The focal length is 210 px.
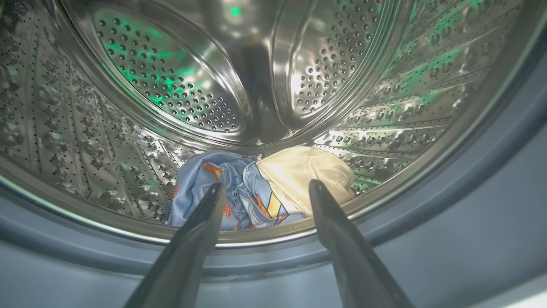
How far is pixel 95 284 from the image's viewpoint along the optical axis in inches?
5.53

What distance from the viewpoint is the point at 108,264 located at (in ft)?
0.51

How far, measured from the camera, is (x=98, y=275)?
0.15 metres

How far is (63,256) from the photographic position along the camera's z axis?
0.466 feet

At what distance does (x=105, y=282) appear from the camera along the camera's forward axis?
145 millimetres

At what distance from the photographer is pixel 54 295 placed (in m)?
0.12

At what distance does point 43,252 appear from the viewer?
0.439 ft

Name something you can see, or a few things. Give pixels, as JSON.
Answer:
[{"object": "steel drum", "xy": [171, 85]}]
